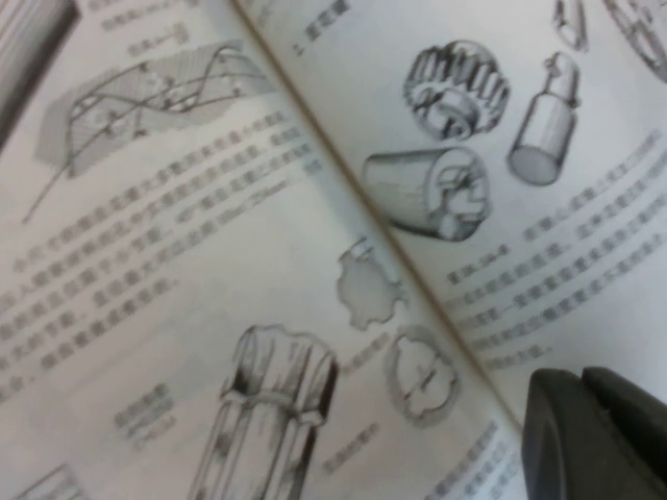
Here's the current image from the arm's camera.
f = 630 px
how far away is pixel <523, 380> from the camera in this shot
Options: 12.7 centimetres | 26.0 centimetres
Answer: 12.7 centimetres
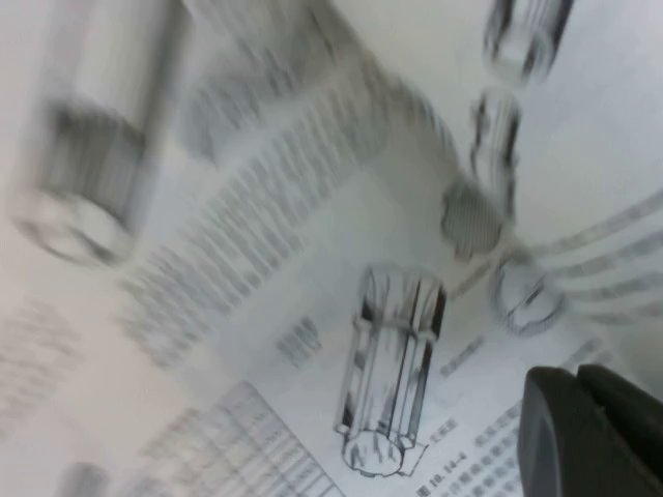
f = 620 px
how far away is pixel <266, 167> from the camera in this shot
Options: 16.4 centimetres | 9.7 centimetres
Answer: 16.4 centimetres
